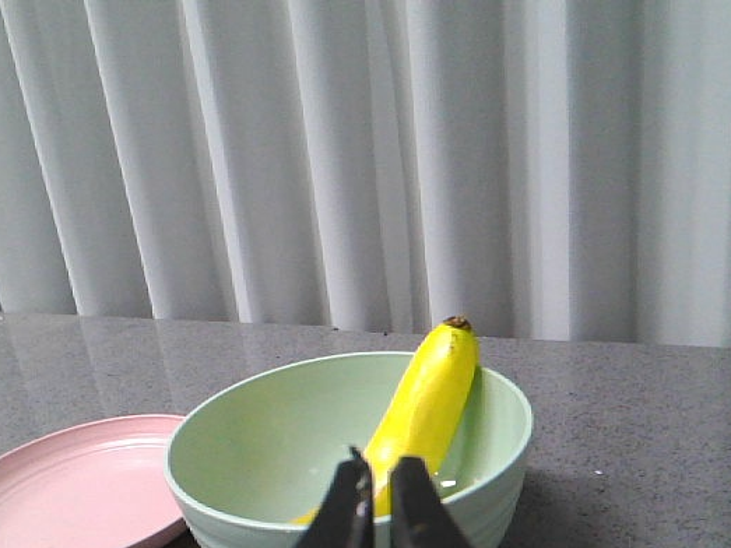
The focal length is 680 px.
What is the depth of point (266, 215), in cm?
82.5
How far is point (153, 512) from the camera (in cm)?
47.5
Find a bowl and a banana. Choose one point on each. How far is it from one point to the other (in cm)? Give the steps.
Bowl: pixel (255, 455), depth ≈ 43.8 cm
Banana: pixel (418, 422), depth ≈ 40.0 cm
Offset across the image ≈ 10.5 cm
Depth offset = 43.8 − 40.0 = 3.8 cm
Distance = √(offset across the image² + depth offset²) = √(10.5² + 3.8²) = 11.2 cm
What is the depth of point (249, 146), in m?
0.80
